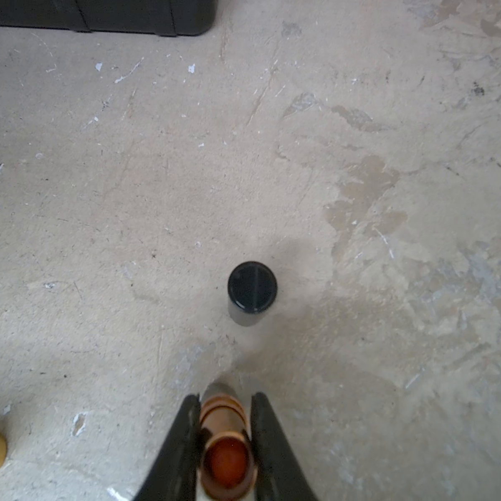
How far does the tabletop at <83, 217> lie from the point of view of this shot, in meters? Somewhere near 0.175 meters.
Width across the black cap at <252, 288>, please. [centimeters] 1.9 centimeters, roughly.
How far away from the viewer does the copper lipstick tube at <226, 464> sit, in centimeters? I'd say 7.5 centimeters.
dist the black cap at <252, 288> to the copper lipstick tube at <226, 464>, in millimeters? ~54 millimeters
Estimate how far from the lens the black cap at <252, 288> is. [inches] Somewhere near 4.3 inches.
